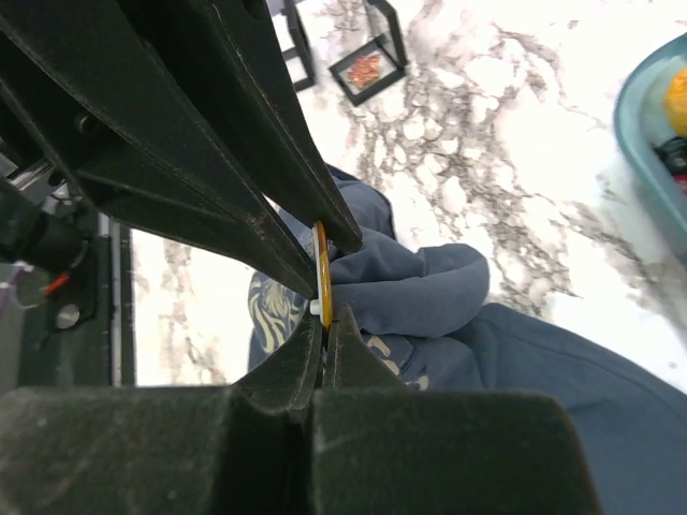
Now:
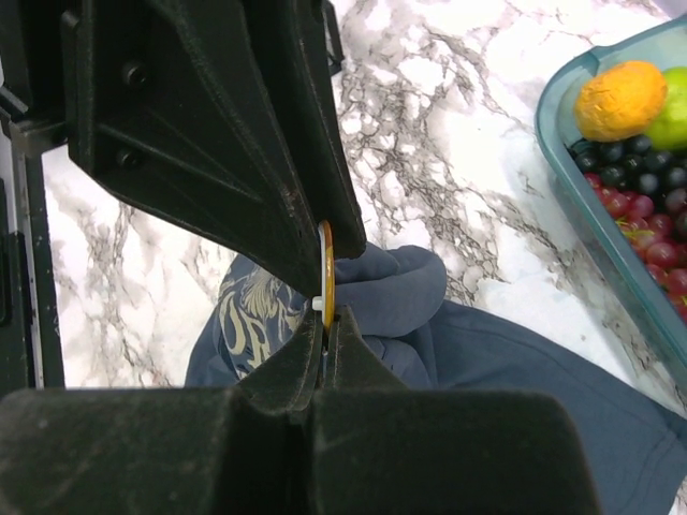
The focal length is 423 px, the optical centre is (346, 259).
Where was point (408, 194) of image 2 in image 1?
[470, 201]
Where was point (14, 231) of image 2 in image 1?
[105, 234]
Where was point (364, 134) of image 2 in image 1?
[426, 139]
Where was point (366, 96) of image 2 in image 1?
[430, 100]
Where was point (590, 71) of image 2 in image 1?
[683, 58]
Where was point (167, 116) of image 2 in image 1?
moved
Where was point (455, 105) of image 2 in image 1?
[526, 106]
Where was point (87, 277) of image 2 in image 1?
[160, 277]
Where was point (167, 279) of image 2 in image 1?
[230, 282]
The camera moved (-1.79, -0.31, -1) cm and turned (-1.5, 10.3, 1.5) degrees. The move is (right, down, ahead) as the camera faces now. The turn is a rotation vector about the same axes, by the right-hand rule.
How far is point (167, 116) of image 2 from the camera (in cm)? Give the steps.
Same point in image 1: it moved, so can't triangulate
Depth by eye ≈ 11.9 cm
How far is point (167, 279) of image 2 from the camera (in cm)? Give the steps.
Same point in image 1: (230, 282)
Lens distortion: small
With the camera's turn undone = (230, 282) rotated by (1.5, -10.3, -1.5) degrees = (144, 276)
Parallax in x = 144 − 167 = -23 px
Pixels from centre = 144 − 346 = -202 px
Depth = (focal length × move right − pixels from centre × move ahead) ÷ parallax = (423 × (-1.79) − (-202) × (-1)) ÷ (-23) = (-757.17 − 202) ÷ (-23) = -959.17 ÷ (-23) = 41.7 cm
